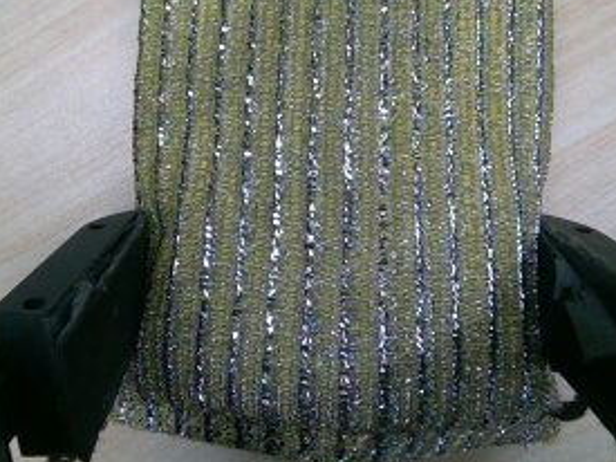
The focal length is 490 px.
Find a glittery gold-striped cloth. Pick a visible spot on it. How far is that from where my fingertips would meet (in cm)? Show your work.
Where the fingertips would meet: pixel (332, 247), depth ≈ 11.4 cm
Glittery gold-striped cloth: pixel (346, 70), depth ≈ 9.2 cm
Forward = object depth - fingertip depth = 9.2 - 11.4 = -2.2 cm
Right of the fingertips ≈ 0.1 cm
Down from the fingertips ≈ -3.5 cm
Straight-line distance = sqrt(forward^2 + right^2 + down^2) = sqrt((-2.2)^2 + 0.1^2 + (-3.5)^2) = 4.1 cm
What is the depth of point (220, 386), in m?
0.088
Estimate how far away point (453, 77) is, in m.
0.091
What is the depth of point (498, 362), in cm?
8.7
